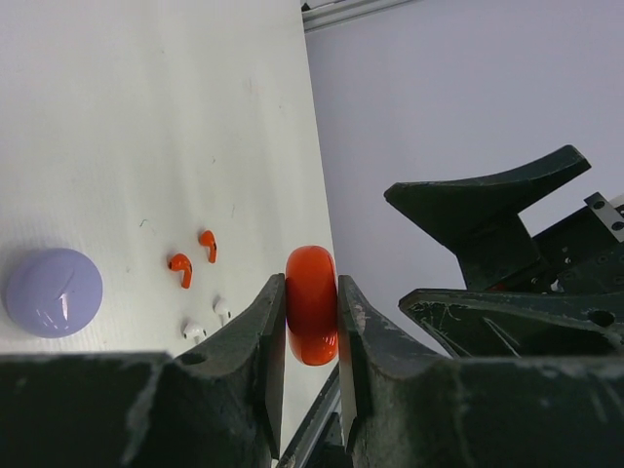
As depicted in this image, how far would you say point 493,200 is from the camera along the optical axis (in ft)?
0.784

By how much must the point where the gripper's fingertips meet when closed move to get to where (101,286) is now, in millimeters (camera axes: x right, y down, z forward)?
(-127, 13, 77)

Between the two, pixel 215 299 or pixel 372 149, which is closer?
pixel 215 299

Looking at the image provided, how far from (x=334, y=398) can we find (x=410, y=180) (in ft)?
1.438

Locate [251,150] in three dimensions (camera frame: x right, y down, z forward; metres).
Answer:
(-0.083, -0.102, 0.473)

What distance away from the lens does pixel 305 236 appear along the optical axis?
62.9 centimetres

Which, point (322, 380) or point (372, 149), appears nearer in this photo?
point (322, 380)

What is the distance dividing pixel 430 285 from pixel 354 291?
2.303 ft

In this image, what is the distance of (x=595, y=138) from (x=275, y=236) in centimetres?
58.9

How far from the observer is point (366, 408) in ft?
0.215

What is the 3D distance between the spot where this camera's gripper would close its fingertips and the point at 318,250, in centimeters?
1.4

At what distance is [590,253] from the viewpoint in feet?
0.711

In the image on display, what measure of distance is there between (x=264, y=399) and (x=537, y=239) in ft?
0.726

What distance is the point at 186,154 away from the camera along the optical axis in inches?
13.76

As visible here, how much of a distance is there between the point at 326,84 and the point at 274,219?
0.418 metres

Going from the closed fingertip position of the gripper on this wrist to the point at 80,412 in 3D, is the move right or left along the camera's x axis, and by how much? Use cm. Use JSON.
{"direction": "left", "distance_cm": 1.8}

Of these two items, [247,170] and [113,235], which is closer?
[113,235]

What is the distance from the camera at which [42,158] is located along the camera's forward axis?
21.9 cm

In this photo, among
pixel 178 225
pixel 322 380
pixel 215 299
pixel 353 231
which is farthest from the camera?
pixel 353 231

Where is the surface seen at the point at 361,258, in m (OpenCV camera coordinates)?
(0.093, 0.055, 0.822)

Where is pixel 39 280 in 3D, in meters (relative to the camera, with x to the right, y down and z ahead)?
(-0.143, 0.024, 0.193)

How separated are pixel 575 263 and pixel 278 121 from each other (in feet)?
1.464

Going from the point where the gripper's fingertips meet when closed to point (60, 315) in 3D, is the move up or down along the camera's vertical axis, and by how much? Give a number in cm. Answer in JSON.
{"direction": "down", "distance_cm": 2.5}

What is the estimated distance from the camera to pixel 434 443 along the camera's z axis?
39 millimetres

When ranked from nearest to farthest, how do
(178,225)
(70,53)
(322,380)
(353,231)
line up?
(70,53) → (178,225) → (322,380) → (353,231)

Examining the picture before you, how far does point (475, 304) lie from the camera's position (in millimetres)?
164

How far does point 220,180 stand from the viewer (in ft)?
1.314
